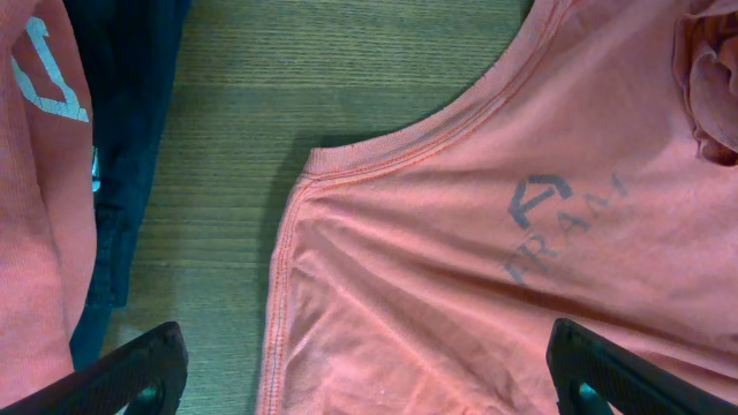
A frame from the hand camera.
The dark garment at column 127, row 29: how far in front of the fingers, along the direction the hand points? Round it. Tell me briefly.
12 cm along the approach axis.

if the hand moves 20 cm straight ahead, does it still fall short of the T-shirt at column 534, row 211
No.

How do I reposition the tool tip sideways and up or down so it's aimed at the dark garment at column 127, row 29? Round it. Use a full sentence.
Move the gripper 11 cm to the left and 7 cm up.

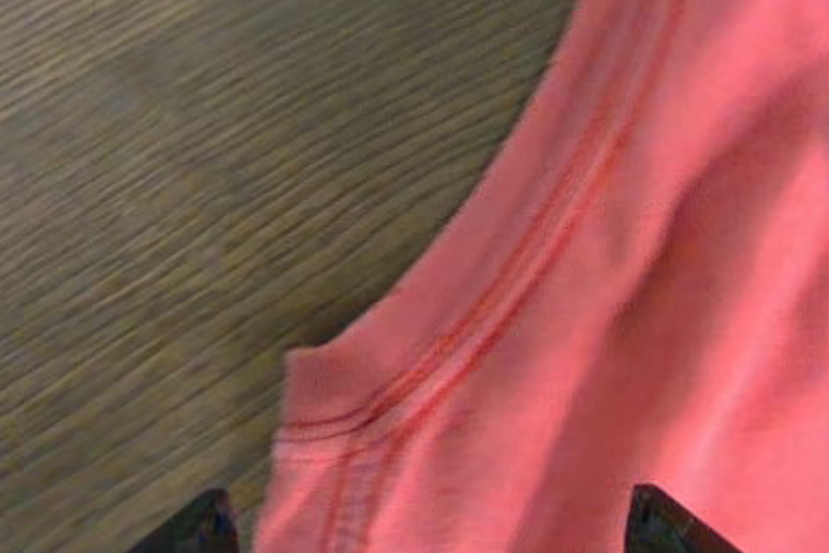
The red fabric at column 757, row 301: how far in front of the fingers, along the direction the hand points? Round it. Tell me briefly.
6 cm along the approach axis.

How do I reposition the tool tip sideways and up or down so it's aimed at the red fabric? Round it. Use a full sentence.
Move the gripper 7 cm to the right and 0 cm up.

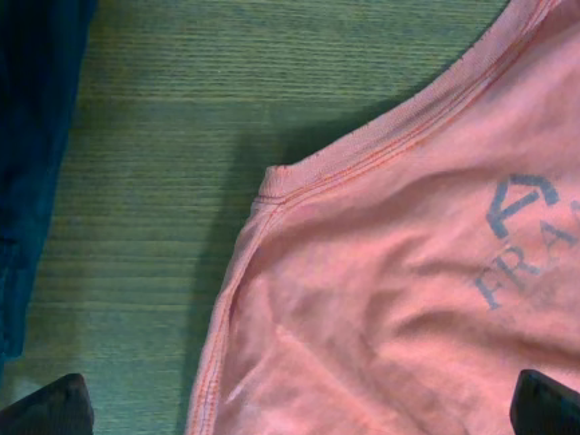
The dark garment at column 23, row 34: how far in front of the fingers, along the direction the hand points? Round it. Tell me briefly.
12 cm along the approach axis.

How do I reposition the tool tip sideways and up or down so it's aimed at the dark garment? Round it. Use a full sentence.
Move the gripper 11 cm to the left and 7 cm up.

